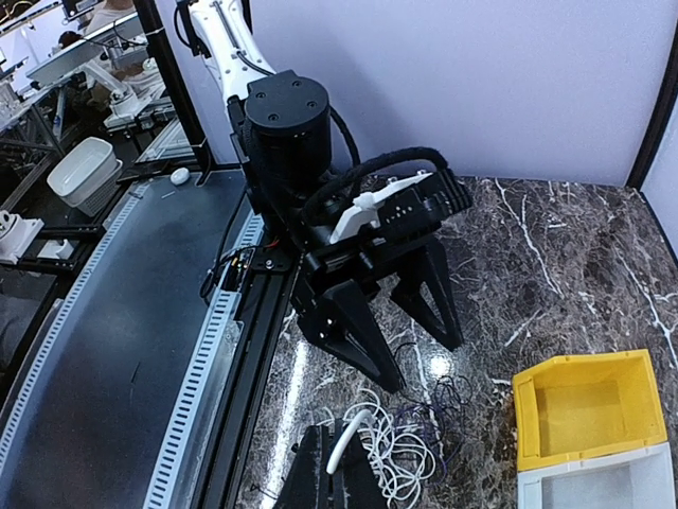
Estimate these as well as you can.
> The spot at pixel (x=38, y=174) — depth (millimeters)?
2551 mm
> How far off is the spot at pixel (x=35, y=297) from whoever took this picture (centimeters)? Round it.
66 cm
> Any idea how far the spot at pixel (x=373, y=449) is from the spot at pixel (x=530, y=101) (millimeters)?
642 mm
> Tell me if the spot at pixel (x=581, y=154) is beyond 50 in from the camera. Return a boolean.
false
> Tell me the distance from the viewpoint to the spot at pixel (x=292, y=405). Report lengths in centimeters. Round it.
44 cm
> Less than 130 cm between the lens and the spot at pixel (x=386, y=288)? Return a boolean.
true
